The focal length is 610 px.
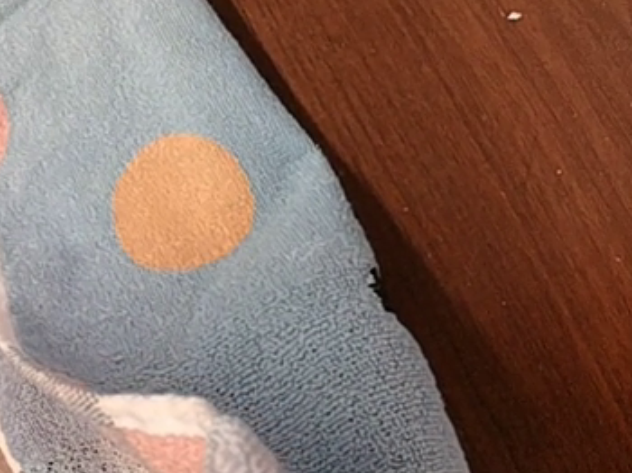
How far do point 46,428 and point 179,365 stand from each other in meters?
0.052

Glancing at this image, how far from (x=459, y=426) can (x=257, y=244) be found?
0.272 feet

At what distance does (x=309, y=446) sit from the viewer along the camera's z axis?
0.149 metres

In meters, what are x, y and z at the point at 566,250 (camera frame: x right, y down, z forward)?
(0.082, 0.004, 0.189)

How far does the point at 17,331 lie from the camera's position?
0.171 meters

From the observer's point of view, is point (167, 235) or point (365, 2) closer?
point (167, 235)

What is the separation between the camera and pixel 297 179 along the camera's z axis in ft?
0.585

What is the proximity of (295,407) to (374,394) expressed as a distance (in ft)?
0.068

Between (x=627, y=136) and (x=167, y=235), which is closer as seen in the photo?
(x=167, y=235)

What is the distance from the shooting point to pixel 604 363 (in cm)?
18.2

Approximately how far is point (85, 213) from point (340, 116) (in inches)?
3.41

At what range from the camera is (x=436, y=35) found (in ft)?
0.666

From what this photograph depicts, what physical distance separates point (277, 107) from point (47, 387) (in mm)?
109

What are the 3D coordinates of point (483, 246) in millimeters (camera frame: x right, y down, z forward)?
(53, 3, 189)

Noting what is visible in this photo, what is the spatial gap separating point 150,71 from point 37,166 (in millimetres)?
48

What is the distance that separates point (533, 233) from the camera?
190 millimetres

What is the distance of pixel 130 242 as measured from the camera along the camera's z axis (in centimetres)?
17.7

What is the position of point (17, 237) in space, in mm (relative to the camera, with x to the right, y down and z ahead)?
(-96, 0, 180)

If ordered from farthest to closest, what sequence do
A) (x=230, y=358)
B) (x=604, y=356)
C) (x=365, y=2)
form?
1. (x=365, y=2)
2. (x=604, y=356)
3. (x=230, y=358)

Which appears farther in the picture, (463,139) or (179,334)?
(463,139)

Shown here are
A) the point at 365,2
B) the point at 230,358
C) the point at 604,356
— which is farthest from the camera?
the point at 365,2

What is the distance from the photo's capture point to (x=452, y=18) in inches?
8.05

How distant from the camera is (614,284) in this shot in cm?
18.7
